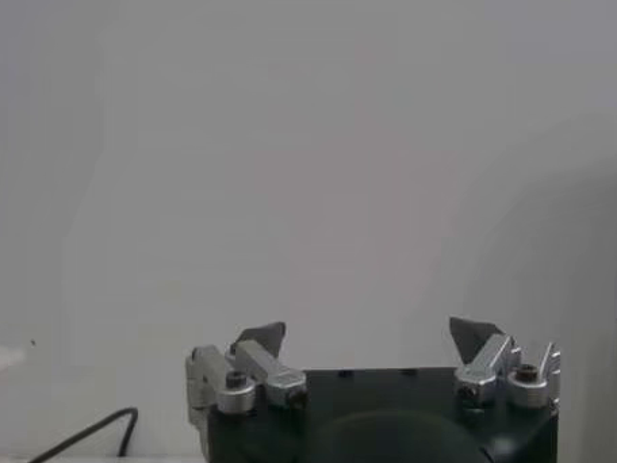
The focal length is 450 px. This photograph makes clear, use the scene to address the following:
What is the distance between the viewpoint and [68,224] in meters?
0.55

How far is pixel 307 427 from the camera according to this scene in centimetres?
13.0

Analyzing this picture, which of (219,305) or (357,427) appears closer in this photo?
(357,427)

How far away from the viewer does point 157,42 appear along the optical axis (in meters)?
0.56

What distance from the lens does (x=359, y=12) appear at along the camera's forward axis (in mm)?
582

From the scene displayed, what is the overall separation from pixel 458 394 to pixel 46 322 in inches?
20.96

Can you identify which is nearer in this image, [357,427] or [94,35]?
[357,427]

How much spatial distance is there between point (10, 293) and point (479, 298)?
577 millimetres

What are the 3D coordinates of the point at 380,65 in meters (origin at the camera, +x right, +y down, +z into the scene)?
(0.097, -0.221, 0.588)

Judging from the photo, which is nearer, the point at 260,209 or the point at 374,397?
the point at 374,397

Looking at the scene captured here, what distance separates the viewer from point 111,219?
0.56 m

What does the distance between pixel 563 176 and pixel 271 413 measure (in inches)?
24.63

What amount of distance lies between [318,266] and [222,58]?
0.28 m

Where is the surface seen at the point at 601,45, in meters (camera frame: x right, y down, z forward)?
(0.439, -0.280, 0.621)

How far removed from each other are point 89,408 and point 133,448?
68 mm

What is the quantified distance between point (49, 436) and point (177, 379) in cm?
15.0

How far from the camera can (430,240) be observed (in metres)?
0.59

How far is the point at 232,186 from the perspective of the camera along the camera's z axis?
0.57 meters

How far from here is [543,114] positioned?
2.008 ft

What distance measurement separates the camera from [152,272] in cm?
55.6

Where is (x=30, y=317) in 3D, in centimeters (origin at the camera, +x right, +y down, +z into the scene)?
(-31.5, 9.8, 54.3)
